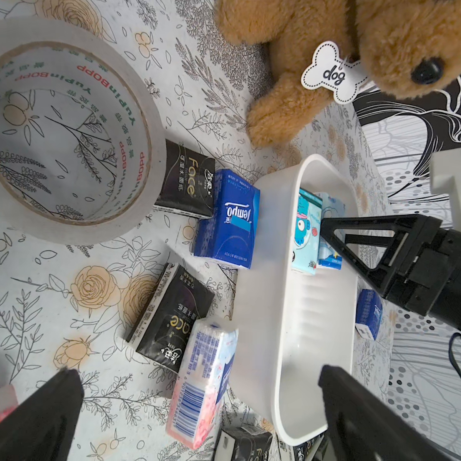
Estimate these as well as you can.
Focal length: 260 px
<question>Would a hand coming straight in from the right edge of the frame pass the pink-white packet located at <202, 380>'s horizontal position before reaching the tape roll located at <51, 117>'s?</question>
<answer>Yes</answer>
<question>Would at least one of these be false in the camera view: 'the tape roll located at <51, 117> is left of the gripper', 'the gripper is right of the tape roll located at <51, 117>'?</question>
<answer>No</answer>
